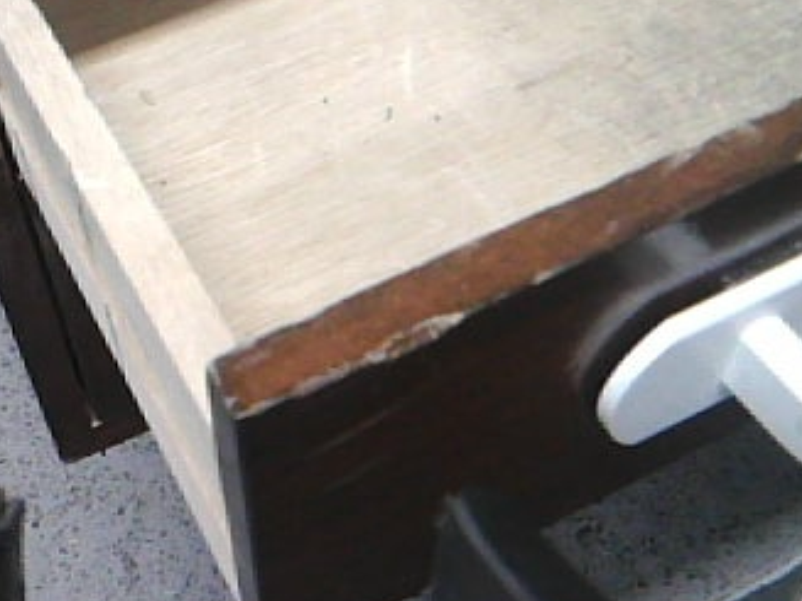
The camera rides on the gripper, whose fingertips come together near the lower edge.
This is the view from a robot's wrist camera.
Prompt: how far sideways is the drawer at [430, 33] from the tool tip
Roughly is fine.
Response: 0.05m right.

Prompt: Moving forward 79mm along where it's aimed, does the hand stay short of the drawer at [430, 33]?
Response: yes

